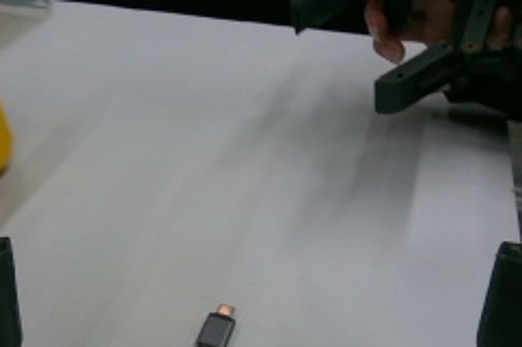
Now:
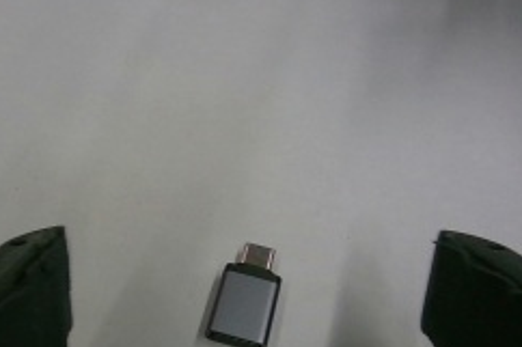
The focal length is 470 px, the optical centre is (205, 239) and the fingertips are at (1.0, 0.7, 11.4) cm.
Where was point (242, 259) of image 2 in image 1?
[218, 311]
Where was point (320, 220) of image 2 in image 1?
[261, 294]
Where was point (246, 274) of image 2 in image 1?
[218, 318]
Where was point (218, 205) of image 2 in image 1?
[209, 286]
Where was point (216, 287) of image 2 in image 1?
[204, 324]
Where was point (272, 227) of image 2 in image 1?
[236, 297]
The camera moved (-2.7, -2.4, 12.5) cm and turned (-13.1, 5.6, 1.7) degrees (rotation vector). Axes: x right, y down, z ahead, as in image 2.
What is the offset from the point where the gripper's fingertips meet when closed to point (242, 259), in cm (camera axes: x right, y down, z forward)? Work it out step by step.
Match in image 1: (218, 311)
Lens distortion: small
Without the rotation = (218, 311) rotated by (13.1, -5.6, -1.7) degrees = (172, 203)
Shift in x = 172 - 242 = -70 px
Pixels from centre = 172 - 205 = -33 px
Depth = (focal length × move right - pixels from centre × move ahead) / shift = (470 × (-2.7) - (-33) × 12.5) / (-70) = (-1269 - (-412.5)) / (-70) = -856.5 / (-70) = 12.2 cm
Right of the camera = (x - centre x) × depth / focal length = (242 - 205) × 12.2 / 470 = 1.0 cm
Down from the camera = (y - centre y) × depth / focal length = (259 - 239) × 12.2 / 470 = 0.5 cm
Offset = (right, down, depth) - fingertips = (1.0, 0.5, 12.2) - (1.0, 0.7, 11.4) = (0.0, -0.2, 0.8) cm
Between the fingers? maybe
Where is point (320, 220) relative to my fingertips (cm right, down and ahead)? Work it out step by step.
Match in image 1: (261, 294)
Lens distortion: small
Without the rotation = (261, 294) rotated by (13.1, -5.6, -1.7) degrees = (215, 185)
Shift in x = 215 - 320 = -105 px
Pixels from centre = 215 - 205 = 10 px
Depth = (focal length × move right - pixels from centre × move ahead) / shift = (470 × (-2.7) - 10 × 12.5) / (-105) = (-1269 - 125) / (-105) = -1394 / (-105) = 13.3 cm
Right of the camera = (x - centre x) × depth / focal length = (320 - 205) × 13.3 / 470 = 3.3 cm
Down from the camera = (y - centre y) × depth / focal length = (220 - 239) × 13.3 / 470 = -0.5 cm
Offset = (right, down, depth) - fingertips = (3.3, -0.5, 13.3) - (1.0, 0.7, 11.4) = (2.3, -1.2, 1.9) cm
Between the fingers? no
